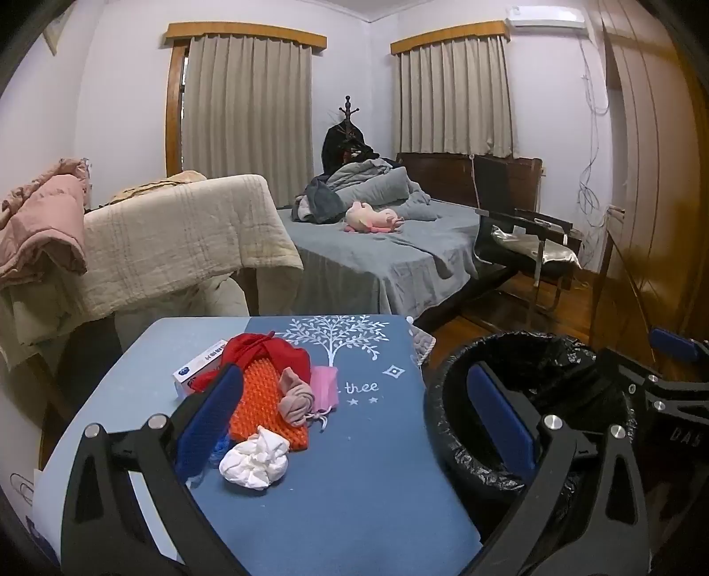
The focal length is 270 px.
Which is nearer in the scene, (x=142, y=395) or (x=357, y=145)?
(x=142, y=395)

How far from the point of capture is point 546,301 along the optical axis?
1.65 meters

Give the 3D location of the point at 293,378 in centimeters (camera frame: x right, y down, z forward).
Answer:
(-7.7, 10.5, 31.3)

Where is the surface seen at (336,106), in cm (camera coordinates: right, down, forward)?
(-25.4, -227.2, 280.4)

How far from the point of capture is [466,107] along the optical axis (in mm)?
2219

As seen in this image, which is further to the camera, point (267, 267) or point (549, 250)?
point (549, 250)

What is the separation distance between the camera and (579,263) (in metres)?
1.91

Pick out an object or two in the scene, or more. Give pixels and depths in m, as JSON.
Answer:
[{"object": "table", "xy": [355, 465], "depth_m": 0.258}, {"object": "crumpled white tissue", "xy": [255, 461], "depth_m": 0.222}]

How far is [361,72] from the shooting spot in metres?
2.80

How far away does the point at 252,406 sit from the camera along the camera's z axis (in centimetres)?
27.8

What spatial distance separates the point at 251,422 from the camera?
0.26 metres

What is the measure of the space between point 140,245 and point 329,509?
711 mm

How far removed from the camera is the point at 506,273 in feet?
6.20

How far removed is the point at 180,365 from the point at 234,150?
2.56m

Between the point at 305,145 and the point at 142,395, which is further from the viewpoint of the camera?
the point at 305,145

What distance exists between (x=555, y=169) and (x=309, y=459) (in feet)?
9.21

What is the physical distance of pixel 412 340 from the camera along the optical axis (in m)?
0.50

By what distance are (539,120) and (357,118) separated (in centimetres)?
222.3
